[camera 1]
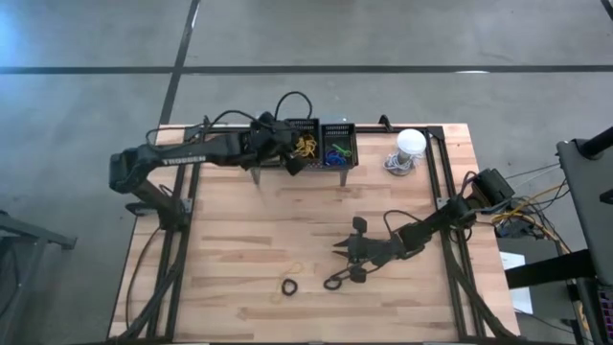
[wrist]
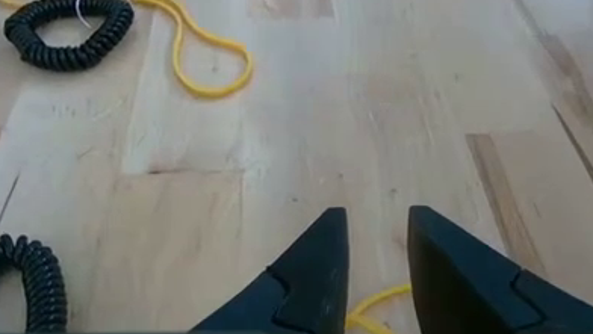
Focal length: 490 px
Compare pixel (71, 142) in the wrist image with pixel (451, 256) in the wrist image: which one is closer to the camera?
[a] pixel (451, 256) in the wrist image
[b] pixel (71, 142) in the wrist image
[a]
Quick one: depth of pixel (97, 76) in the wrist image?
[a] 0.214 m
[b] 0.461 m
[a]
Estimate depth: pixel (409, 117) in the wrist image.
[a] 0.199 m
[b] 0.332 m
[a]
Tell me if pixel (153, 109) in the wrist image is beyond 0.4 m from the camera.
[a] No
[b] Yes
[a]
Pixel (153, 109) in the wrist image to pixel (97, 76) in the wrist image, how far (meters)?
0.033 m.
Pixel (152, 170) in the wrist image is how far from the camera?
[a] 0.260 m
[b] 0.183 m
[b]
